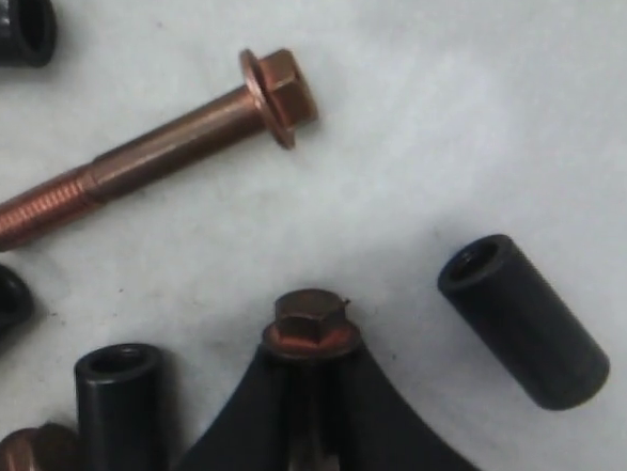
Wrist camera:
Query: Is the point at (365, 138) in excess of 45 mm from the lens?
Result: yes
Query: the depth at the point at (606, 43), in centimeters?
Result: about 10.1 cm
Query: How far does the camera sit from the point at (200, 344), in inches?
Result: about 4.6 in
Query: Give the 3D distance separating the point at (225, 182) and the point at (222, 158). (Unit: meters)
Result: about 0.005 m
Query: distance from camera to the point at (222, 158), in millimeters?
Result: about 108 mm
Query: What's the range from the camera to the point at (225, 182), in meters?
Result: about 0.108 m
